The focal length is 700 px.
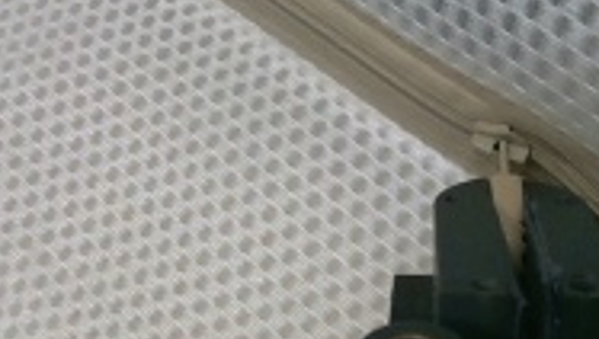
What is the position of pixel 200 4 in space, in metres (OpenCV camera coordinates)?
(-0.021, -0.037, 0.167)

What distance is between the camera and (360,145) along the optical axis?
0.126 metres

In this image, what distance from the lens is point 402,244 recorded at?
0.373 feet

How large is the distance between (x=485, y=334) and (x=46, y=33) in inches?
5.79

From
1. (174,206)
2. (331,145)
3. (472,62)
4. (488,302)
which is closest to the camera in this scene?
(488,302)

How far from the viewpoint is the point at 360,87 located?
0.129 m

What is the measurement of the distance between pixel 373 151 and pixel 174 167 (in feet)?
0.171

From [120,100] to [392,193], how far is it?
0.253 feet

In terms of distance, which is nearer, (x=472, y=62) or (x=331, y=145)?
(x=472, y=62)

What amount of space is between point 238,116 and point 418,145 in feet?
0.165

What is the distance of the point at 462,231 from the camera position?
8.3cm

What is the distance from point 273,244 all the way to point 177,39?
5.5 centimetres

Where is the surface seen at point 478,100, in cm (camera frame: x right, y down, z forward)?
(2.9, -1.1, 10.9)

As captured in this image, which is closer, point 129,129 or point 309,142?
point 309,142

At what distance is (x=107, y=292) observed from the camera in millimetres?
156

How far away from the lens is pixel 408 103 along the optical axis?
120mm

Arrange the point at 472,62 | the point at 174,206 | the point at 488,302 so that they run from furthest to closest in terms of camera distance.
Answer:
the point at 174,206 → the point at 472,62 → the point at 488,302

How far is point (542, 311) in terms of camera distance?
7.1cm

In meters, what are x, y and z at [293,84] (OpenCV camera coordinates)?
(-0.001, -0.017, 0.146)

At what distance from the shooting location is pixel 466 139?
4.37 inches

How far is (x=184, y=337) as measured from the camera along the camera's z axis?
14.6cm

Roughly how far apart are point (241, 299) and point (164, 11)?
7.1cm
